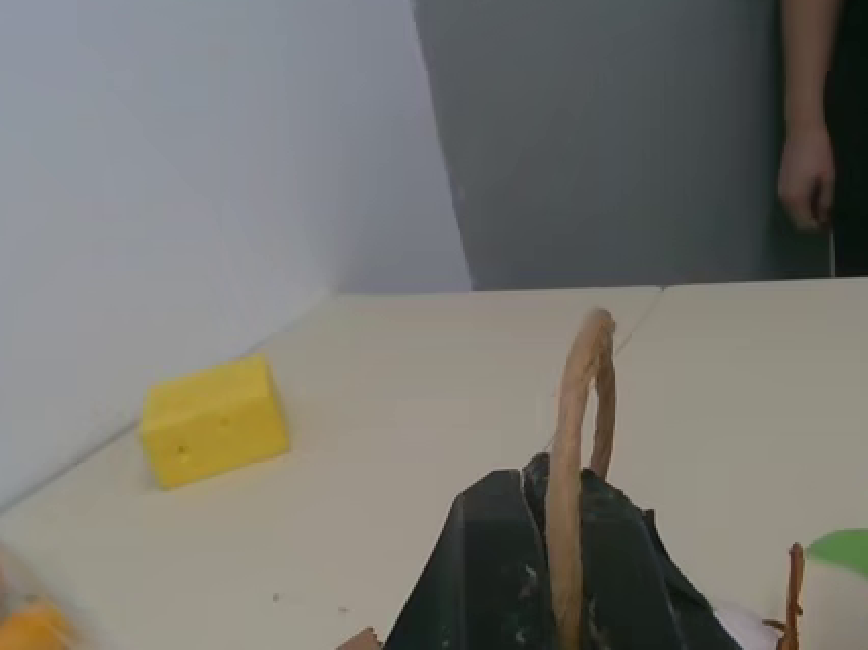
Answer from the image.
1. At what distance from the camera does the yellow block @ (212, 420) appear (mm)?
Roughly 574 millimetres.
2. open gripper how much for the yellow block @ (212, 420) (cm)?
Roughly 10.1 centimetres.
